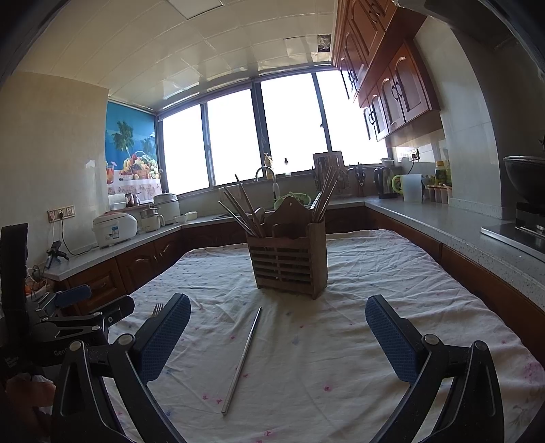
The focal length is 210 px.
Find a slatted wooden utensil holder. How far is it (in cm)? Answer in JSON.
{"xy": [290, 259], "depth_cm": 38.2}
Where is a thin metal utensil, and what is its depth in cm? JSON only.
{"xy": [243, 357], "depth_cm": 24.0}
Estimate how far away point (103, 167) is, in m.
1.289
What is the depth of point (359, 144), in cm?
190.5
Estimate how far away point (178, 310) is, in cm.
9.0
